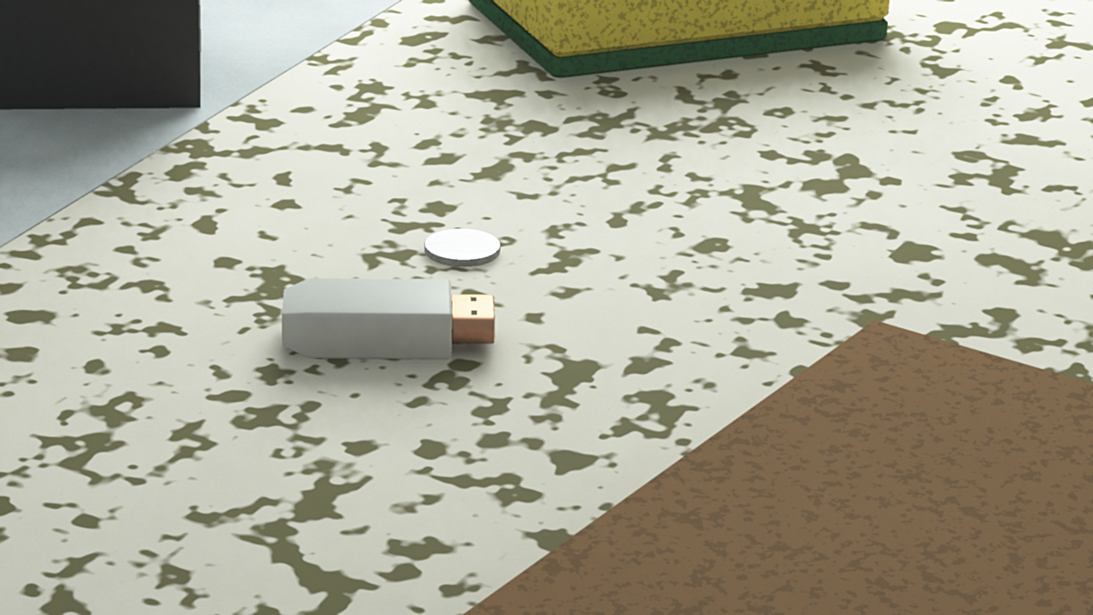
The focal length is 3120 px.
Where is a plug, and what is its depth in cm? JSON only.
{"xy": [382, 319], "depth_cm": 70.6}
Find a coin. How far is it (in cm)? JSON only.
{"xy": [462, 248], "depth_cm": 76.4}
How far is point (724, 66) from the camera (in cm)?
89.1
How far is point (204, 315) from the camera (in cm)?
73.0
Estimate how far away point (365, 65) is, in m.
0.883
